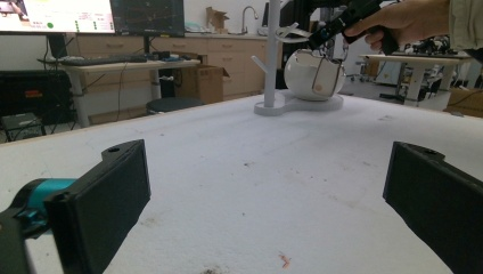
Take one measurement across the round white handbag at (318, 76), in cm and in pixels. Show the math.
Actual size ≈ 12.8 cm
Edges: (284, 72), (344, 79)
Size in pixels = √((344 - 284)² + (79 - 72)²) = 60 px
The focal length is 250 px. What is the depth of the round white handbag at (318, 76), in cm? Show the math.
Depth = focal length · actual size / size in pixels = 250 · 12.8 / 60 = 53.3 cm
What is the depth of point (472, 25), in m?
0.345
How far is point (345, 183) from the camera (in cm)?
25.8
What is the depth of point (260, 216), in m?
0.206
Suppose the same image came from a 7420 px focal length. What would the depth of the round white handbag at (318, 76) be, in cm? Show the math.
Depth = focal length · actual size / size in pixels = 7420 · 12.8 / 60 = 1582.9 cm
